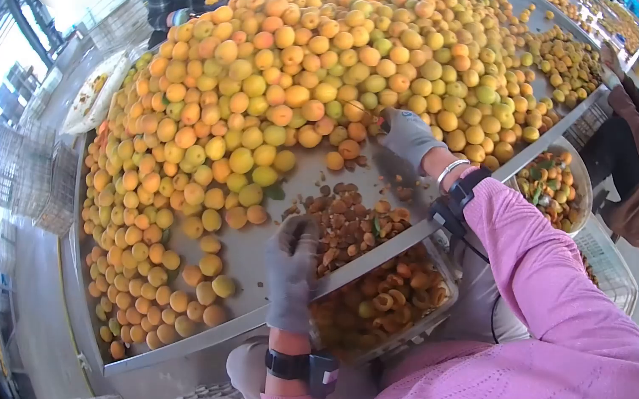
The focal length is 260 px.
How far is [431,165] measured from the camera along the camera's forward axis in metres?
0.354

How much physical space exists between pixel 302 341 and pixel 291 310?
4.9 centimetres

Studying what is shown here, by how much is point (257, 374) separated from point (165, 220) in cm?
36.2

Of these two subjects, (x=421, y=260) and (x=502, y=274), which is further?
(x=421, y=260)

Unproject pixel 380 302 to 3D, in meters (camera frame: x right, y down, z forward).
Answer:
(0.130, 0.231, 0.533)

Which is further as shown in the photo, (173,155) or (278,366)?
(173,155)

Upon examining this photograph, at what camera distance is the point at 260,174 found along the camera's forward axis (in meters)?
0.490

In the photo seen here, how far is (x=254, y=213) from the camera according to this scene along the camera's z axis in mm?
462

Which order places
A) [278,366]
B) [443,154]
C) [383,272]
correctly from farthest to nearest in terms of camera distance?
[383,272] → [443,154] → [278,366]

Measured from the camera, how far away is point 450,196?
34.1 cm

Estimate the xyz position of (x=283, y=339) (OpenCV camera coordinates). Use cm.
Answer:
(-4.6, 16.8, 27.8)

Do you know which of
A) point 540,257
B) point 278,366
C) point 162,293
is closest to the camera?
point 540,257

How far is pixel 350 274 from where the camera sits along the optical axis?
0.385 meters

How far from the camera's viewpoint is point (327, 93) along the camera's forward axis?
1.566 ft

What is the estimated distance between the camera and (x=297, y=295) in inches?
11.35

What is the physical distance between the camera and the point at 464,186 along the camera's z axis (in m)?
0.316

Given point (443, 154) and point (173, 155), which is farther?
point (173, 155)

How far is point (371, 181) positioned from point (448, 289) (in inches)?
13.09

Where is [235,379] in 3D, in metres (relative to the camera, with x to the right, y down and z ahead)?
(-0.138, 0.278, 0.317)

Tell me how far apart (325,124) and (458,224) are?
299mm

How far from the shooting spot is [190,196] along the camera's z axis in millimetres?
449

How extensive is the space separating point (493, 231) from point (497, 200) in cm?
4.1

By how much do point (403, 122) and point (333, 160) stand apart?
0.148m
